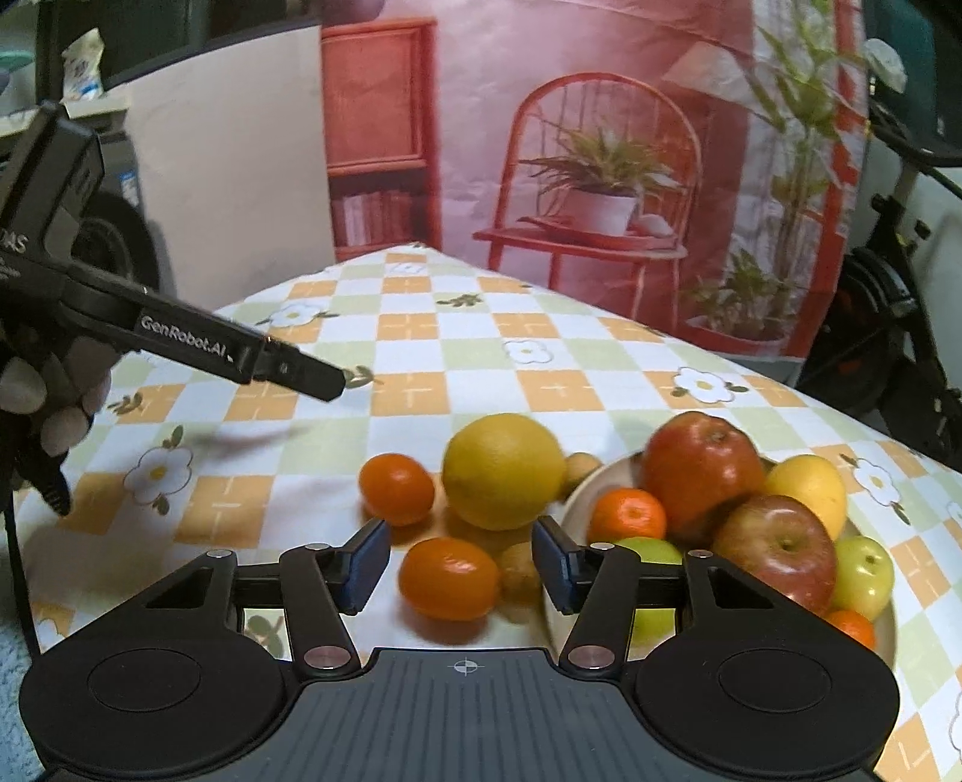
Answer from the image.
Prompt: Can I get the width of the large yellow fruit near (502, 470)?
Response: about 2.3 inches

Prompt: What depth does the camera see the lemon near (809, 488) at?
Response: about 6.6 inches

